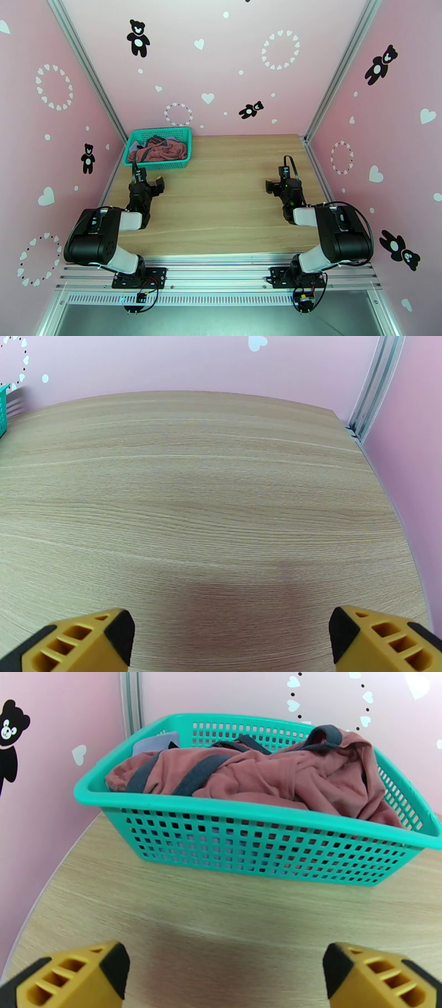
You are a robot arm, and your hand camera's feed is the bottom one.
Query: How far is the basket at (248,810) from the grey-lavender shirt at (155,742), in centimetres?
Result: 17.3
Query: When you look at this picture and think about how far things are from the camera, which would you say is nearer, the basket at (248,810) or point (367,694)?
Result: basket at (248,810)
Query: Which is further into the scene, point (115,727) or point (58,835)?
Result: point (115,727)
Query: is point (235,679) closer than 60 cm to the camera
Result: Yep
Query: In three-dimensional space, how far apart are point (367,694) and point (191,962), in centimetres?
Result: 47.5
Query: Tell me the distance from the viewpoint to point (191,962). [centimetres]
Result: 16.8
